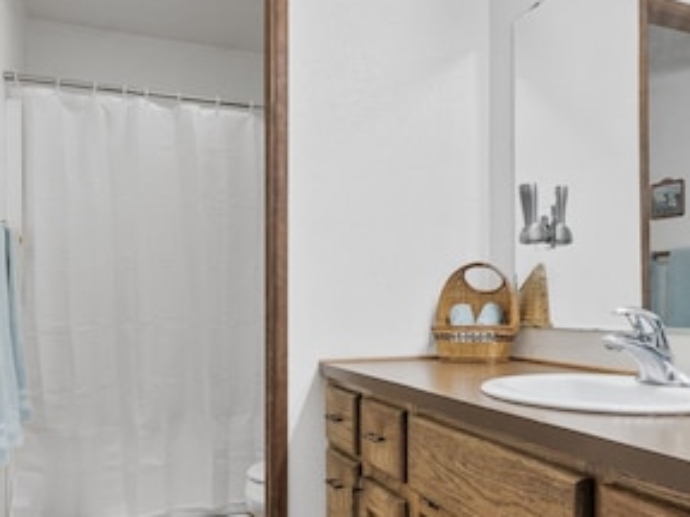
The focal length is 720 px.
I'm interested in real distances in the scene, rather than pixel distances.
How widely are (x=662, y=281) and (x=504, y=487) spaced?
0.77 m

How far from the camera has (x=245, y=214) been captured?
3.45 metres

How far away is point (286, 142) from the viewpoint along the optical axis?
6.89 feet

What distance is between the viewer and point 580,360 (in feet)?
6.02

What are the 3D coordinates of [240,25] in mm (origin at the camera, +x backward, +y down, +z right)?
(-3682, -1129, -477)

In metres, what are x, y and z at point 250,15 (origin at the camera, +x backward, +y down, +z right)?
(-3.58, -1.14, -0.42)

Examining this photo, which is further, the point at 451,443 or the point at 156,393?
the point at 156,393

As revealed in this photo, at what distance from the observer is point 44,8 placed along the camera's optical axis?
3617 mm

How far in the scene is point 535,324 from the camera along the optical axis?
2.04 meters

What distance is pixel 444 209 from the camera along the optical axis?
2253 millimetres

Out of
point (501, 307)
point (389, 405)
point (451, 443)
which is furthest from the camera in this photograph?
point (501, 307)

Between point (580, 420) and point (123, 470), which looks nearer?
point (580, 420)

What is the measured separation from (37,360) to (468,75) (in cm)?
215

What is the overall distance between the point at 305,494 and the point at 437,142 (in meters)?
1.14

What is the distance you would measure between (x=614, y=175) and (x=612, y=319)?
1.20ft

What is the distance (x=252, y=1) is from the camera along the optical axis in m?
3.43

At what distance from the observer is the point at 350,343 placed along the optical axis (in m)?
2.13

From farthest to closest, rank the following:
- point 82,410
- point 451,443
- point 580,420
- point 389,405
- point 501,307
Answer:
point 82,410
point 501,307
point 389,405
point 451,443
point 580,420

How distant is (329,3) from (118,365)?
1.89 m

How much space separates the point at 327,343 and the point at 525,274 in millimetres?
624

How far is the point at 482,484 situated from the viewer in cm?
110

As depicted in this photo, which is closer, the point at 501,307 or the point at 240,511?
the point at 501,307

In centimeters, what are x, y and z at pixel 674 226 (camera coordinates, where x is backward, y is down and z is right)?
(-153, -7, 74)
